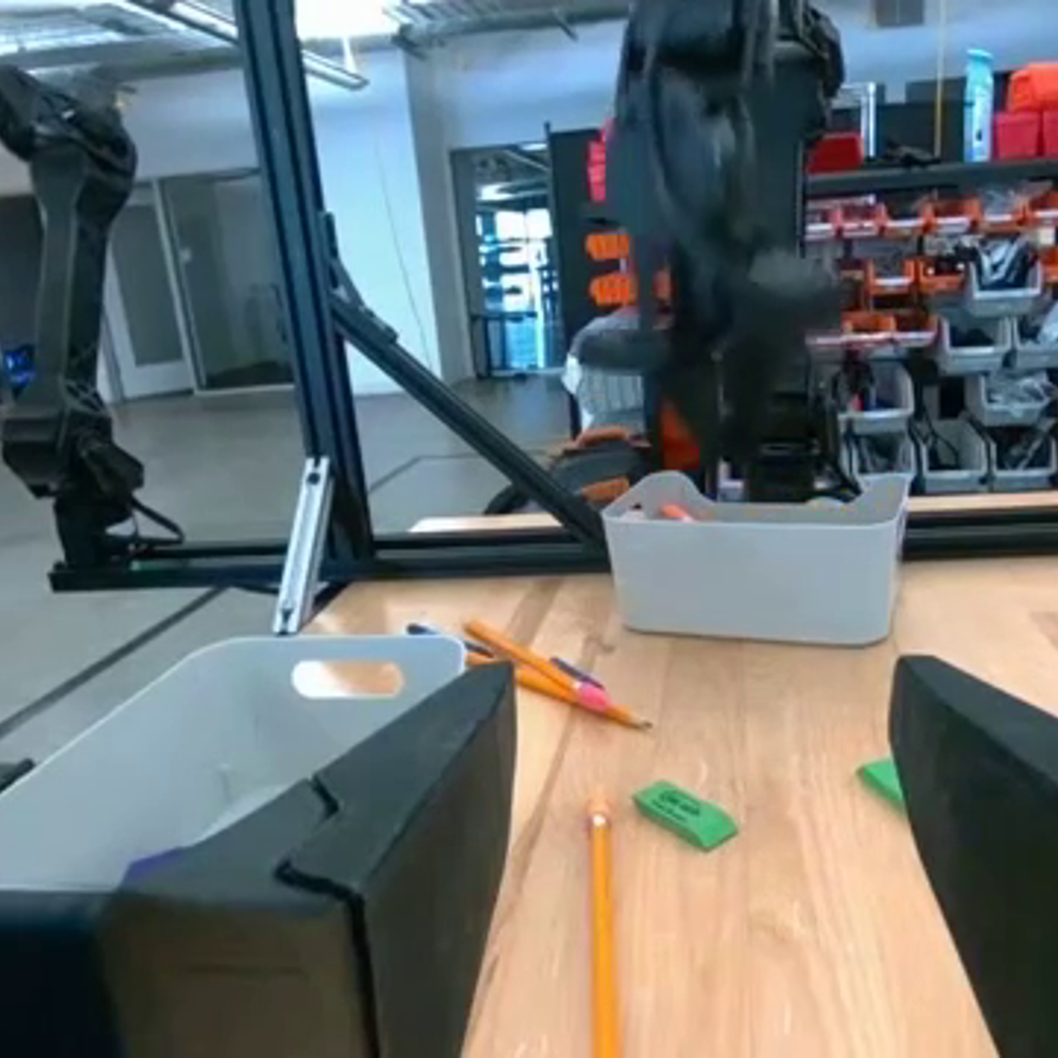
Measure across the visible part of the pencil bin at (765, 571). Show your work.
Real size ≈ 17.7 cm
Opposite edges: (612, 558), (897, 561)
Size in pixels = sqrt((897 - 612)^2 + (561 - 558)^2) = 285 px
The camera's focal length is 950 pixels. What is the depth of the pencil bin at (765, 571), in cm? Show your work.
Distance = focal length * real size / size in pixels = 950 * 17.7 / 285 = 59.0 cm
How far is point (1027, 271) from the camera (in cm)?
209.7
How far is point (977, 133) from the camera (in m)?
2.131
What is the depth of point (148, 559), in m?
0.840
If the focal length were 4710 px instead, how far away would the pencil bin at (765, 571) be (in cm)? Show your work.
Distance = focal length * real size / size in pixels = 4710 * 17.7 / 285 = 292.5 cm
